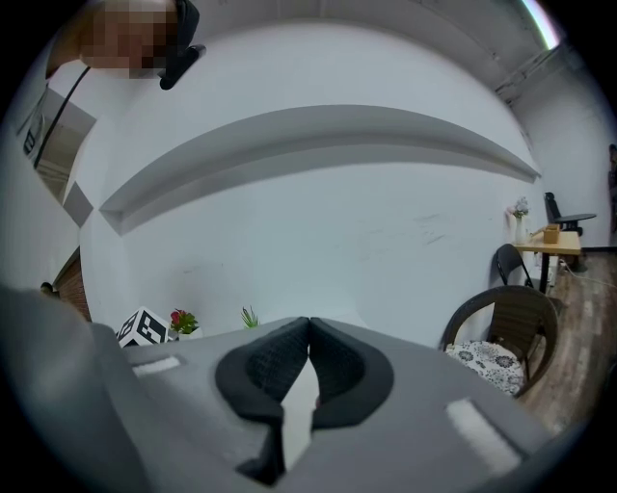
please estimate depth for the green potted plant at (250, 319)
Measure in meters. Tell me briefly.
That's 0.434 meters.
